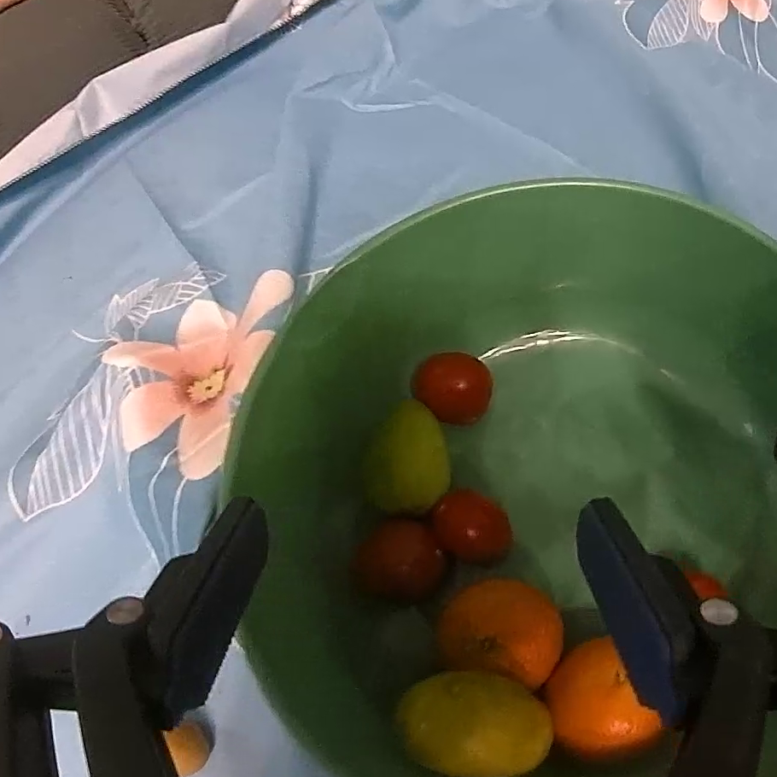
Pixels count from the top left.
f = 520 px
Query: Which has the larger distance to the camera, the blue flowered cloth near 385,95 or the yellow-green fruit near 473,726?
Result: The blue flowered cloth.
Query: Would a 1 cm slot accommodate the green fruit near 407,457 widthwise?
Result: Nope.
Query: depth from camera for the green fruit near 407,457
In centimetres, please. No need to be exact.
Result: Around 18 cm.
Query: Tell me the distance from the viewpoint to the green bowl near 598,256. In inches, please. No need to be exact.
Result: Around 7 in.
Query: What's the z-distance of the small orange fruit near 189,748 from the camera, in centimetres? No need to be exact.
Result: Around 14 cm.
